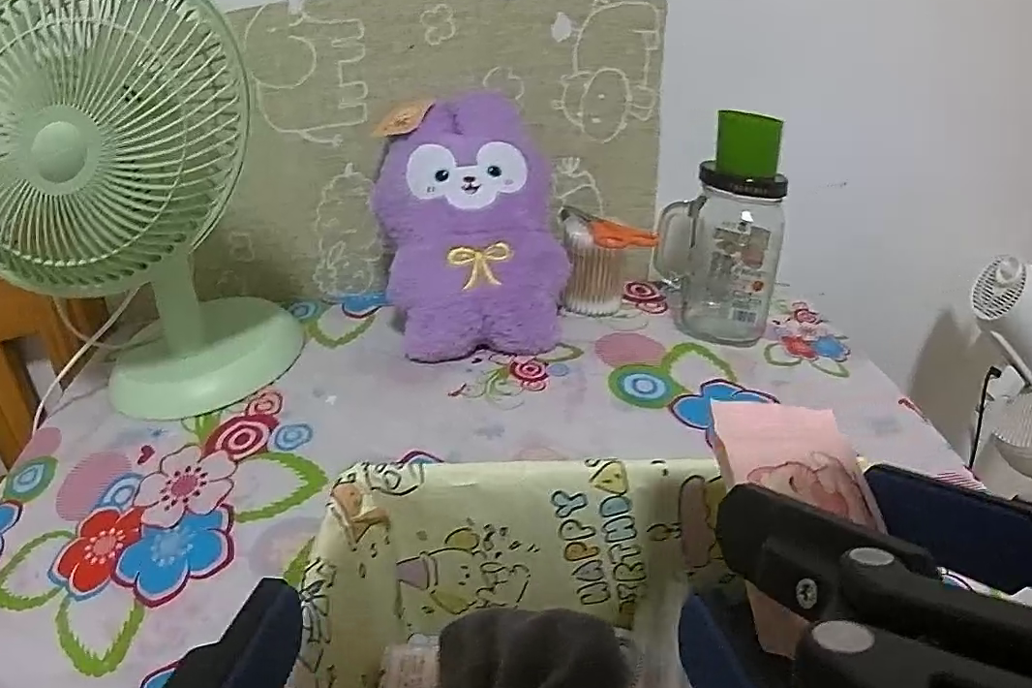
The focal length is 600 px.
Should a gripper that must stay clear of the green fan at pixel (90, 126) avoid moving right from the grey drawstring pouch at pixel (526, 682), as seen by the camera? no
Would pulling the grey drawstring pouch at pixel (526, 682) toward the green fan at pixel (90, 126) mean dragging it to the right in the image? no
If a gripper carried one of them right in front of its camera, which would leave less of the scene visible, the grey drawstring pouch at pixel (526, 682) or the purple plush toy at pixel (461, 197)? the purple plush toy
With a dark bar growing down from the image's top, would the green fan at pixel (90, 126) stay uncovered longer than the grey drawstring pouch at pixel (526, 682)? no
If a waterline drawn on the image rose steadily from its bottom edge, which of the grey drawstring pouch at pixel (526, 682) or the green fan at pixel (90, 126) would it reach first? the grey drawstring pouch
